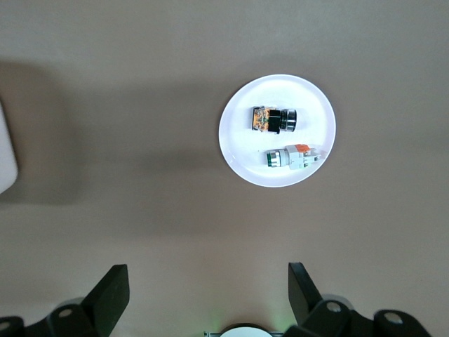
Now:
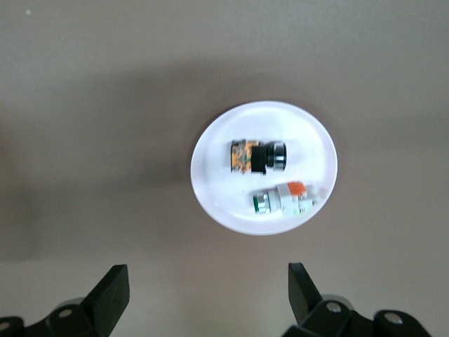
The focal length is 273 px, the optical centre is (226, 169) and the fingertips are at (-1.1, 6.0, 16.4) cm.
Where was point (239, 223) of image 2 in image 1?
[253, 177]
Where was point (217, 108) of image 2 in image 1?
[243, 80]
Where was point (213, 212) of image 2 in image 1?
[233, 165]
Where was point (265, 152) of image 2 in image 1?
[280, 115]
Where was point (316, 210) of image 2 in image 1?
[317, 168]
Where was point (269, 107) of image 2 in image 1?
[286, 80]
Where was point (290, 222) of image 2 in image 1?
[295, 177]
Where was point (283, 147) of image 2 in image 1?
[294, 113]
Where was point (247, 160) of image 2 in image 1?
[265, 121]
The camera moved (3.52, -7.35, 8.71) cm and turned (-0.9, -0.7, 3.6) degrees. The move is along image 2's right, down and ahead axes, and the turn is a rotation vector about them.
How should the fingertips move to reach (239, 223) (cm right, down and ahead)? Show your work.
Match in image 1: (253, 177)
Lens distortion: small
With the camera's turn undone = (253, 177) rotated by (0.9, 0.7, -3.6) degrees = (257, 171)
Parallax in y = 171 − 223 = -52 px
Pixels from centre = 171 − 169 = 2 px
Depth = (focal length × move down − pixels from centre × move ahead) ÷ parallax = (273 × (-7.35) − 2 × 8.71) ÷ (-52) = (-2006.55 − 17.42) ÷ (-52) = -2023.97 ÷ (-52) = 38.9 cm
Right of the camera = (x − centre x) × depth ÷ focal length = (239 − 226) × 38.9 ÷ 273 = 1.9 cm
Down from the camera = (y − centre y) × depth ÷ focal length = (223 − 169) × 38.9 ÷ 273 = 7.7 cm
From the fingertips = (right, down, depth) − fingertips = (1.9, 7.7, 38.9) − (-1.1, 6.0, 16.4) = (3.0, 1.7, 22.5) cm
Would closing now pinch that exact spot? no
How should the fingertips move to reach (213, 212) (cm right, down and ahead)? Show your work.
Match in image 1: (233, 165)
Lens distortion: small
With the camera's turn undone = (233, 165) rotated by (0.9, 0.7, -3.6) degrees = (236, 160)
Parallax in y = 160 − 212 = -52 px
Pixels from centre = 160 − 169 = -9 px
Depth = (focal length × move down − pixels from centre × move ahead) ÷ parallax = (273 × (-7.35) − (-9) × 8.71) ÷ (-52) = (-2006.55 − (-78.39)) ÷ (-52) = -1928.16 ÷ (-52) = 37.1 cm
Right of the camera = (x − centre x) × depth ÷ focal length = (213 − 226) × 37.1 ÷ 273 = -1.8 cm
Down from the camera = (y − centre y) × depth ÷ focal length = (212 − 169) × 37.1 ÷ 273 = 5.8 cm
From the fingertips = (right, down, depth) − fingertips = (-1.8, 5.8, 37.1) − (-1.1, 6.0, 16.4) = (-0.7, -0.2, 20.7) cm
Would closing now pinch that exact spot? no
